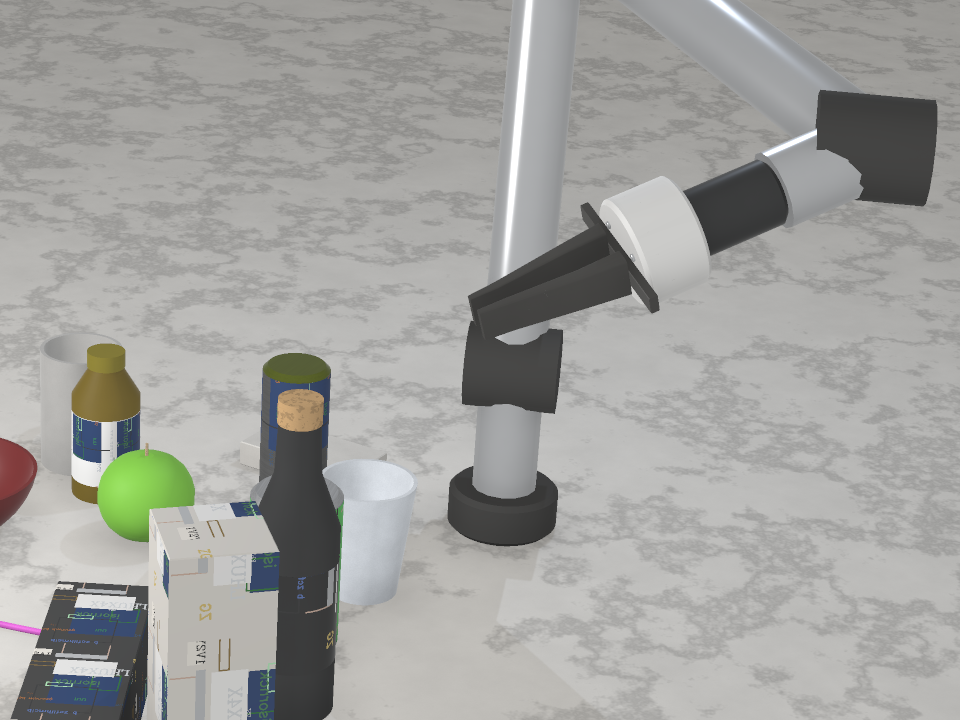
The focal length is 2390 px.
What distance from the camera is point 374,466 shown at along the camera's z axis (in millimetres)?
1808

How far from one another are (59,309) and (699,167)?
863 millimetres

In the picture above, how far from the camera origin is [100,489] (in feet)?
6.035

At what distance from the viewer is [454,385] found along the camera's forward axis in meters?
2.177

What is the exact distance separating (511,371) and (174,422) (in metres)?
0.367

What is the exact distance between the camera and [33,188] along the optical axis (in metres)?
2.596

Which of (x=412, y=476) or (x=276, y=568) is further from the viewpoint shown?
(x=412, y=476)

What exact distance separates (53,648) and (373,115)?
1.438 m

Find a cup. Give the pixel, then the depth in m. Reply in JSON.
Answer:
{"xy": [372, 526], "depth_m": 1.753}

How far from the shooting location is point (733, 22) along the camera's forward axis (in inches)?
63.10

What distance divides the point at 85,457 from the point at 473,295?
0.554 metres

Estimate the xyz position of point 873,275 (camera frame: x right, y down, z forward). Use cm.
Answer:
(41.3, -8.9, 251.2)

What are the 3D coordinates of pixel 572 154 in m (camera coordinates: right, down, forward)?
(0.109, -0.243, 2.827)

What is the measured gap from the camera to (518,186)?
182.9 cm

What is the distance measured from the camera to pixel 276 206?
2592 millimetres

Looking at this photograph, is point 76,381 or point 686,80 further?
point 686,80

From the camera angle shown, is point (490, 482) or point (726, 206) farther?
point (490, 482)

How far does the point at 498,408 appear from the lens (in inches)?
73.31
